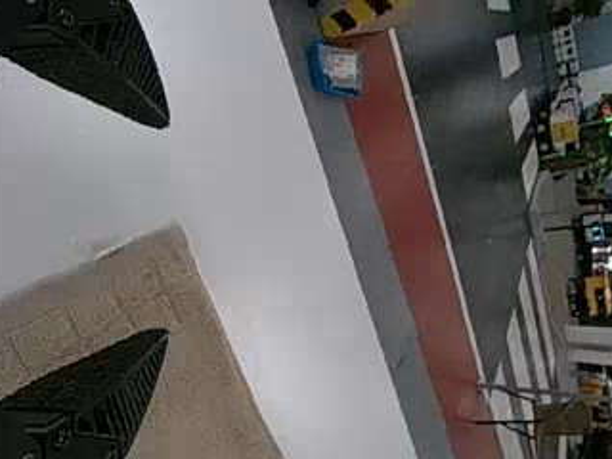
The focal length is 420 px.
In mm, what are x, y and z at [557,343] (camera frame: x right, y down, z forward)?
(4097, 1856, 6461)

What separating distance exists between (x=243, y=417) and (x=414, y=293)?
7.543 feet

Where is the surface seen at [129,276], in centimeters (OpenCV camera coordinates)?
(-11.3, 3.0, 27.3)

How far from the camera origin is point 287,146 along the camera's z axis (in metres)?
0.418

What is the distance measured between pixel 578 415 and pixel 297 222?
12.110ft

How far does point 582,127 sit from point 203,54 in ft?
30.519

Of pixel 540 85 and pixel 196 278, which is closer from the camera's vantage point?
pixel 196 278

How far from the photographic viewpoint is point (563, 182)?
26.930ft

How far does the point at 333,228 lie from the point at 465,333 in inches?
122.20

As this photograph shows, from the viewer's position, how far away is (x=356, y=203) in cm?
208.5

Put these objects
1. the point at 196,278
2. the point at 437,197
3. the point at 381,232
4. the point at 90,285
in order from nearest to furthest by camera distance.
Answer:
the point at 90,285
the point at 196,278
the point at 381,232
the point at 437,197

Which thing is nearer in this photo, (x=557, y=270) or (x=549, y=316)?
(x=549, y=316)

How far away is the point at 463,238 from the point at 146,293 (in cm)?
345.6

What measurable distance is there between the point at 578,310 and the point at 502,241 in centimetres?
474.4

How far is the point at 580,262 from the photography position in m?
8.616

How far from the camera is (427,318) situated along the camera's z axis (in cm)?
264.0

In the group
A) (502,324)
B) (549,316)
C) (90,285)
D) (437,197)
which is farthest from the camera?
(549,316)

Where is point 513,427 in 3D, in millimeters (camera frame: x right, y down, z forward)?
(1907, 1820, 3668)

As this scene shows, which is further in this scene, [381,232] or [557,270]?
[557,270]

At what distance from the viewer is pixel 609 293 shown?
7.681 metres

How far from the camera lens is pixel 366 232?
2.134 m

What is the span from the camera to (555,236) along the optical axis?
7299 millimetres

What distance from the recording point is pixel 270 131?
0.400 meters
